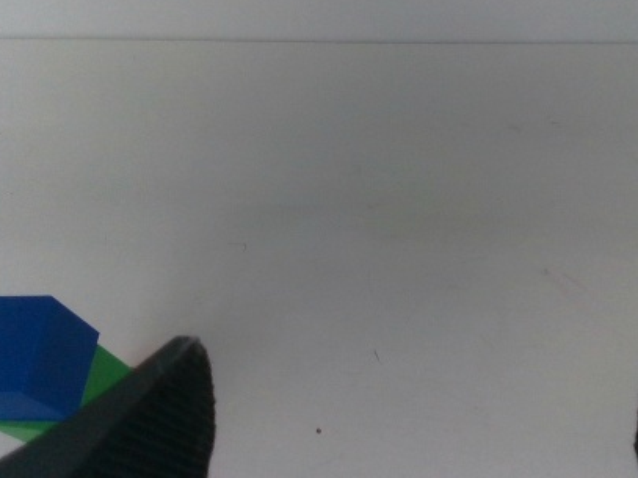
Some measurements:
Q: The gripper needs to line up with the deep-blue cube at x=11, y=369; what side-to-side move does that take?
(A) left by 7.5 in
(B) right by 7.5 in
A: A
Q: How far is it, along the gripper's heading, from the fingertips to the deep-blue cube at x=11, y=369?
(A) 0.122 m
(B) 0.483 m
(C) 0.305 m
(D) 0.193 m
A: D
